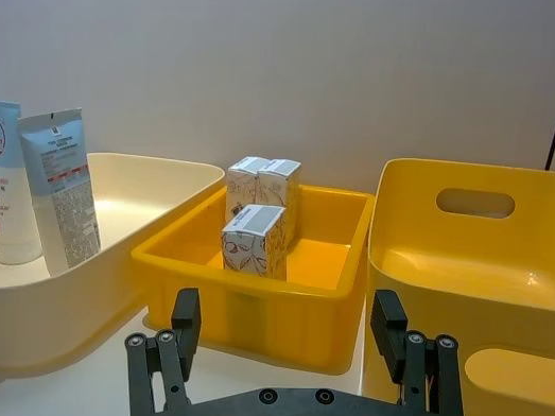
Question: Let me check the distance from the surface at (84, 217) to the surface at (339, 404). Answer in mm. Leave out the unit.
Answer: 330

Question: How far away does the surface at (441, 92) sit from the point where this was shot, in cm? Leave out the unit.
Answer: 45.5

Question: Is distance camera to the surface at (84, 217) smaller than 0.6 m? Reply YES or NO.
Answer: YES

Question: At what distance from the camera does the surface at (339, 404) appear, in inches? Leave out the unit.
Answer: 4.5

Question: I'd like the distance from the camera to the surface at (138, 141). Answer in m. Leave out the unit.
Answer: 0.602

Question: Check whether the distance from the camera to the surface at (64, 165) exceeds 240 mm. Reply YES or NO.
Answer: YES

